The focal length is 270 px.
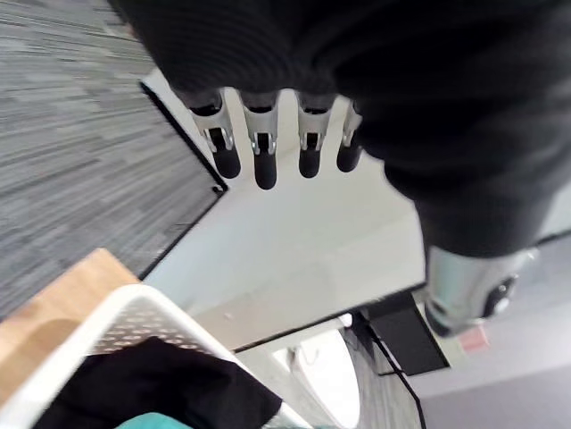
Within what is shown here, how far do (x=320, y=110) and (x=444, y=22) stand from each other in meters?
0.11

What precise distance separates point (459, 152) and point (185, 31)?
0.225 feet

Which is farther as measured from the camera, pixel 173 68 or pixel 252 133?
pixel 252 133

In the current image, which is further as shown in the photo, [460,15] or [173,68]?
[173,68]

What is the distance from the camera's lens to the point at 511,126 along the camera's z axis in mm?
51

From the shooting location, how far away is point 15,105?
0.92 metres

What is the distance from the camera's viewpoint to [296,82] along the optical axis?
0.236 ft

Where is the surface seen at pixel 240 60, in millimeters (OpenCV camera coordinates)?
(-14, -42, 70)

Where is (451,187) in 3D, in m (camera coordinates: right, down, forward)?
(0.039, -0.009, 0.067)

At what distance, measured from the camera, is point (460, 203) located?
0.07 metres

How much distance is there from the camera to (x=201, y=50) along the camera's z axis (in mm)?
69

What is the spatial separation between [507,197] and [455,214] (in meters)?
0.01

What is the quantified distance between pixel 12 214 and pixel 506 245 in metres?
1.20

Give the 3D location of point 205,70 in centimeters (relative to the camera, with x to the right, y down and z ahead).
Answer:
(-2.5, -4.4, 7.8)

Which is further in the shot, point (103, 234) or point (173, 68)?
point (103, 234)

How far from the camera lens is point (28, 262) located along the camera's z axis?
2.693 feet

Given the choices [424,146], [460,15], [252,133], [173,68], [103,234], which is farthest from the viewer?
[103,234]

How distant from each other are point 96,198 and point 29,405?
1.02 m

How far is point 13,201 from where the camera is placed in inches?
33.17

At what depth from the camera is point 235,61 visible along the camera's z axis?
0.235ft

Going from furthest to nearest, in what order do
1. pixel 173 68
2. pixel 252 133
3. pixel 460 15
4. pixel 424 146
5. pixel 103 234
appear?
1. pixel 103 234
2. pixel 252 133
3. pixel 173 68
4. pixel 424 146
5. pixel 460 15

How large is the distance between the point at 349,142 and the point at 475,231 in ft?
0.33

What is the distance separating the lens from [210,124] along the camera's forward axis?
135 millimetres
